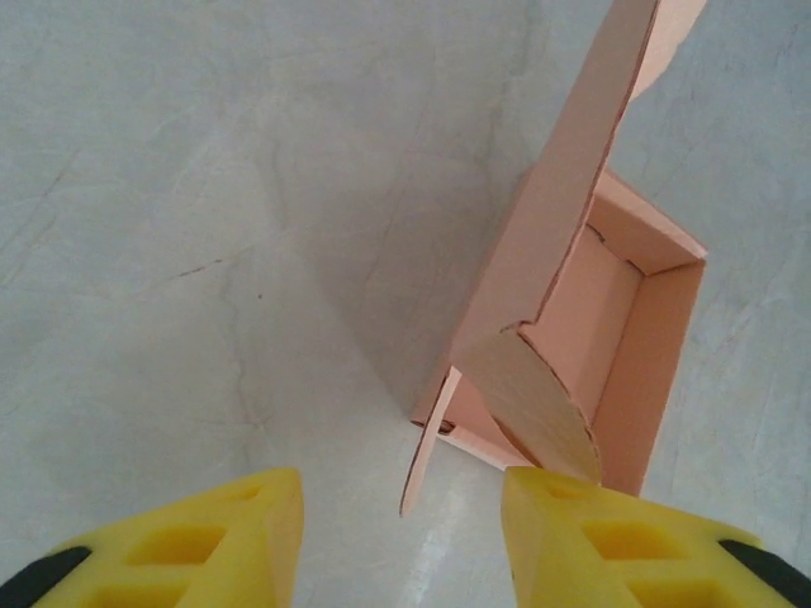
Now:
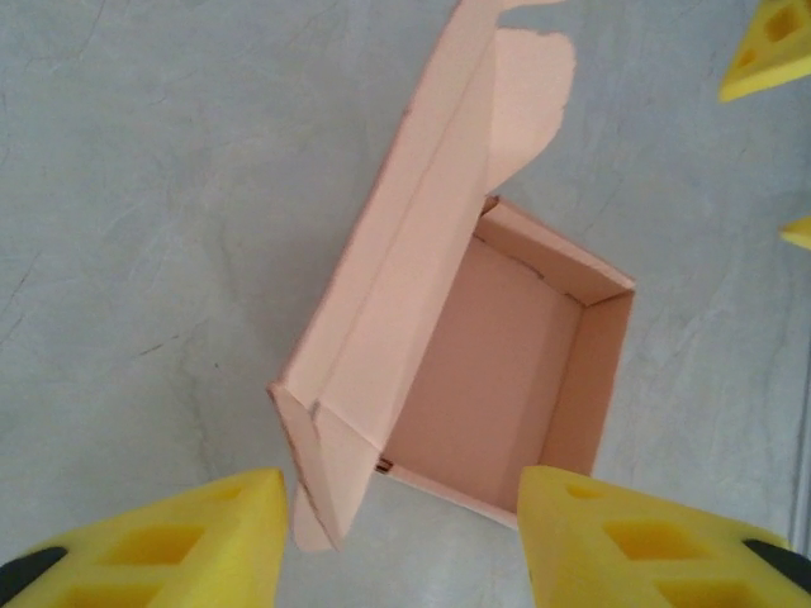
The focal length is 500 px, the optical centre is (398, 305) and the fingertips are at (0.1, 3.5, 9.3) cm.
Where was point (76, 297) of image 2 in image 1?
[115, 204]
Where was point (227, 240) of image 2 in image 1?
[280, 161]
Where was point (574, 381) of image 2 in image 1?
[630, 354]
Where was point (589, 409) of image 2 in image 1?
[648, 384]
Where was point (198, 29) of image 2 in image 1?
out of view
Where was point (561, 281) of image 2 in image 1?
[625, 247]
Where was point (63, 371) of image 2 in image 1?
[96, 284]
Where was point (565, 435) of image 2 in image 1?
[618, 410]
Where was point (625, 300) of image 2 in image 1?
[694, 271]
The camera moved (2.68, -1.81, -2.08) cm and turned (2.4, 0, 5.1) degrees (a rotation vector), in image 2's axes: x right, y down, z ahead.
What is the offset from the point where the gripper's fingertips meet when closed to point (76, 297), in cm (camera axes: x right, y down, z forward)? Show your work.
Match in image 1: (115, 204)
Lens distortion: small
Corrected for the turn = (115, 204) rotated by (-2.4, 0, -5.1) degrees = (110, 251)
Shift in y = 251 - 297 = -46 px
Pixels from centre = 251 - 305 = -54 px
Depth = (focal length * move down - pixels from centre * move ahead) / shift = (500 * (-1.81) - (-54) * (-2.08)) / (-46) = (-905 - 112.32) / (-46) = -1017.32 / (-46) = 22.1 cm
Right of the camera: about -14.4 cm
Down from the camera: about -0.4 cm
Offset = (right, down, depth) - fingertips = (-14.4, -0.4, 22.1) - (0.1, 3.5, 9.3) = (-14.5, -3.9, 12.8) cm
Is that point where the fingertips would close? no
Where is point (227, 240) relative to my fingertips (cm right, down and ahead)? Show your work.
Match in image 1: (280, 161)
Lens distortion: small
Corrected for the turn = (280, 161) rotated by (-2.4, 0, -5.1) degrees = (270, 194)
Shift in y = 194 - 240 = -46 px
Pixels from centre = 194 - 305 = -111 px
Depth = (focal length * move down - pixels from centre * move ahead) / shift = (500 * (-1.81) - (-111) * (-2.08)) / (-46) = (-905 - 230.88) / (-46) = -1135.88 / (-46) = 24.7 cm
Right of the camera = (x - centre x) * depth / focal length = (227 - 398) * 24.7 / 500 = -8.4 cm
Down from the camera = (y - centre y) * depth / focal length = (240 - 305) * 24.7 / 500 = -3.2 cm
Offset = (right, down, depth) - fingertips = (-8.4, -3.2, 24.7) - (0.1, 3.5, 9.3) = (-8.5, -6.7, 15.4) cm
Is that point where the fingertips would close? no
